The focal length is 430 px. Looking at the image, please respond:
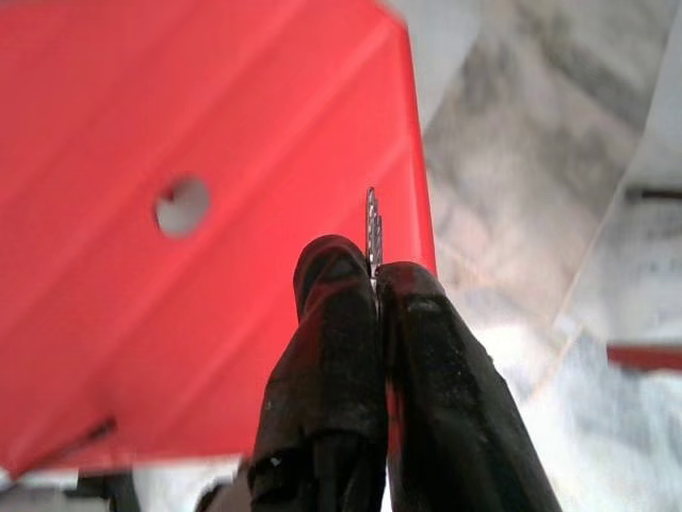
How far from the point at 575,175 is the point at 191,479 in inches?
29.23

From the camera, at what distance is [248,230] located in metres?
0.225

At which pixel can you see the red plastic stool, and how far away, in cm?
(212, 160), 23.0 cm

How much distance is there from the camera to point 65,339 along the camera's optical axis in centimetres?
21.8

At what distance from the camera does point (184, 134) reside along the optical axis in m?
0.231

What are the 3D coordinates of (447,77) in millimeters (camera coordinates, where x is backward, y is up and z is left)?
(-690, 278, -169)

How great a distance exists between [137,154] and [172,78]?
1.80 inches

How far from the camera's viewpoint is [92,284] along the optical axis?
8.72 inches

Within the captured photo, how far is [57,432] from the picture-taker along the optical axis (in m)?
0.213

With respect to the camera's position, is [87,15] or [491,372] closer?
[491,372]

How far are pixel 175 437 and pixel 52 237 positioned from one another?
12.1 cm

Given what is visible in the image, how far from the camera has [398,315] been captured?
6.8 centimetres

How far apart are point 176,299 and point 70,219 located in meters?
0.071

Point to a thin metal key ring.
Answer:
(372, 223)

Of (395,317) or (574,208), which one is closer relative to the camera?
(395,317)

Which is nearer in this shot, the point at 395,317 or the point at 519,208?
the point at 395,317

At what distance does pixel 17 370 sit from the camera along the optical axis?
21.7cm

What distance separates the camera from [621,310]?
655 millimetres

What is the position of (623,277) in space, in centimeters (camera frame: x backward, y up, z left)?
(-66.1, -4.1, -43.4)
